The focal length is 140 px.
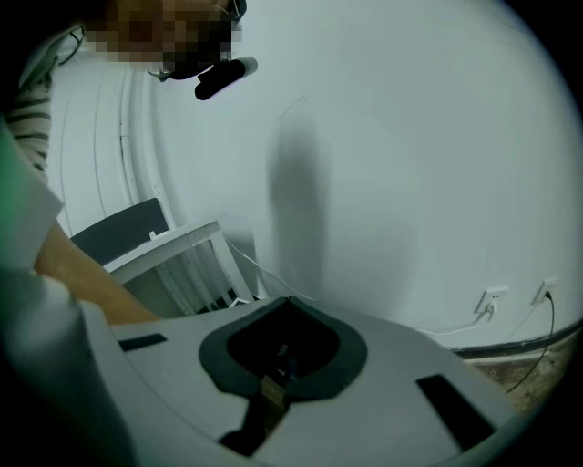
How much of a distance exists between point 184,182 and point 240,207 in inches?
27.25

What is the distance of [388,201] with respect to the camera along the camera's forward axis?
278mm

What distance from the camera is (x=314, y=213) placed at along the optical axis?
409 millimetres

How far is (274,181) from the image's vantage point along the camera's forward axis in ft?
1.45

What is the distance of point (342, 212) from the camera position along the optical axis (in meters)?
0.36

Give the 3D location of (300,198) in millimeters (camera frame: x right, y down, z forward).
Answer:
(30, -108, 415)

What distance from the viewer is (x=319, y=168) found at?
34.1 centimetres

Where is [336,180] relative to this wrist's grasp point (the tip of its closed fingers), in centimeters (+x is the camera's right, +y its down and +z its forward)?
(12.4, -18.9, 22.2)

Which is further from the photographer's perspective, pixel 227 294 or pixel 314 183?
pixel 227 294

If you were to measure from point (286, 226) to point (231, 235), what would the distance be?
1.422 feet

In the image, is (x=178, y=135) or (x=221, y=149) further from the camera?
(x=178, y=135)

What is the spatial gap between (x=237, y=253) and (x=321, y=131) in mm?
772

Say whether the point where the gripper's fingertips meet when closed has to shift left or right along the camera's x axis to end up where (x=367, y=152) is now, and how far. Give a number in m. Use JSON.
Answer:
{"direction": "right", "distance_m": 0.179}

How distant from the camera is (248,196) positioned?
54.9 cm

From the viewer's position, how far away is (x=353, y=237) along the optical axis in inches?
14.49

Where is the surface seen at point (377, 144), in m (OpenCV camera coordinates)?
(0.189, -0.193, 0.240)

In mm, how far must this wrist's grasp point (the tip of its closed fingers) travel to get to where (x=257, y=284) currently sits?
820

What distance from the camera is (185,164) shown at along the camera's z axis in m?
0.82

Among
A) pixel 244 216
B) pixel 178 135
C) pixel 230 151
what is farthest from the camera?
pixel 178 135

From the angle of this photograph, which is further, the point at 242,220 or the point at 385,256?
the point at 242,220

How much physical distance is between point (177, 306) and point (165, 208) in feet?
2.23

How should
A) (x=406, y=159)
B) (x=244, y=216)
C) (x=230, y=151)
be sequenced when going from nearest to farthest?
(x=406, y=159)
(x=230, y=151)
(x=244, y=216)

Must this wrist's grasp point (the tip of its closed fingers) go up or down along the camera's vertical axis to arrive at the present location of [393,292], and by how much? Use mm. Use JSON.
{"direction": "down", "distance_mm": 131}

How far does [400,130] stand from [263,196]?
1.471 ft

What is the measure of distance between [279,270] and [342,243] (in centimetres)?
35.0

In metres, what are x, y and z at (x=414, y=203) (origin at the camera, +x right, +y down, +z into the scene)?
(0.277, -0.067, 0.246)

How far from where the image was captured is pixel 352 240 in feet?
1.23
